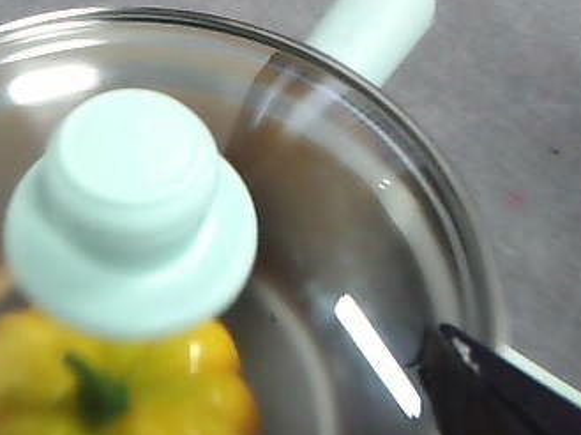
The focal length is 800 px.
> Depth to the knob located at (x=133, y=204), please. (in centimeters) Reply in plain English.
The camera is 13.5 centimeters from the knob located at (x=133, y=204).
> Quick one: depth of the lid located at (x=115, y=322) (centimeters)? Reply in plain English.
14.8 centimeters from the camera.
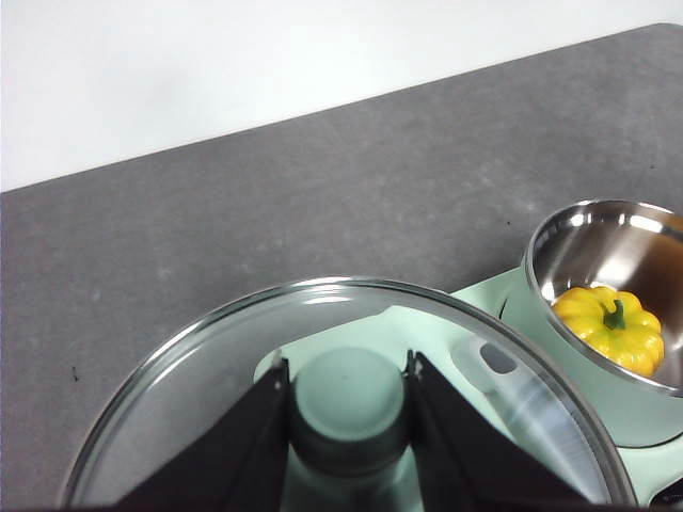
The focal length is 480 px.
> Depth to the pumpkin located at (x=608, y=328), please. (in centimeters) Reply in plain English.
The camera is 34.3 centimeters from the pumpkin located at (x=608, y=328).
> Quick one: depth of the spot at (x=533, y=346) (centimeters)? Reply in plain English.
16.9 centimeters from the camera.
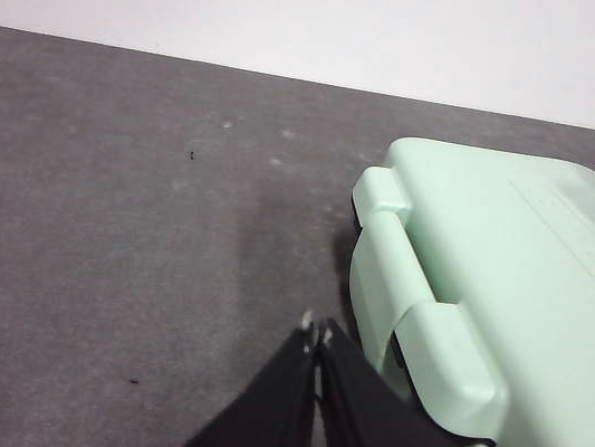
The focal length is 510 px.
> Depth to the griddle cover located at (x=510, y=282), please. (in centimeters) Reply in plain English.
The camera is 22.1 centimeters from the griddle cover located at (x=510, y=282).
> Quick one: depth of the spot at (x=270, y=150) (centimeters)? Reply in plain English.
49.0 centimeters from the camera.
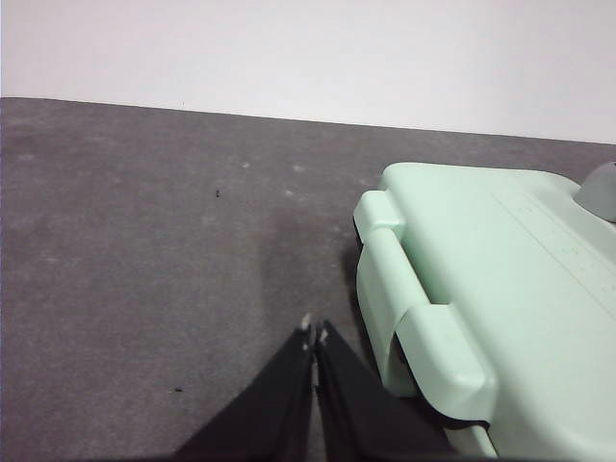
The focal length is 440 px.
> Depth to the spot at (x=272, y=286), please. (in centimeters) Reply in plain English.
The camera is 33.5 centimeters from the spot at (x=272, y=286).
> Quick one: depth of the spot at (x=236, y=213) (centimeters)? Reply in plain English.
42.4 centimeters from the camera.
